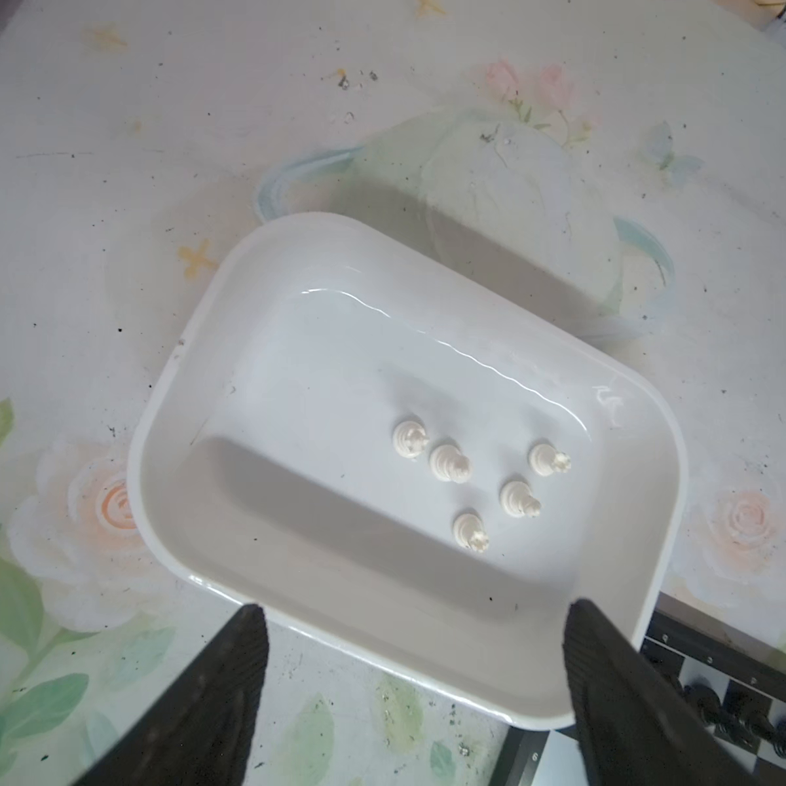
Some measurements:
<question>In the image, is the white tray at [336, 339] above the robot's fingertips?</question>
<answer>yes</answer>
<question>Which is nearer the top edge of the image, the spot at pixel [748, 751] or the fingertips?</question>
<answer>the fingertips</answer>
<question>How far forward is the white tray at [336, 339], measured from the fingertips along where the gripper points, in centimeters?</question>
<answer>18.3 cm</answer>
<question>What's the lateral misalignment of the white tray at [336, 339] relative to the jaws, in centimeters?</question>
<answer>4.6 cm to the left</answer>
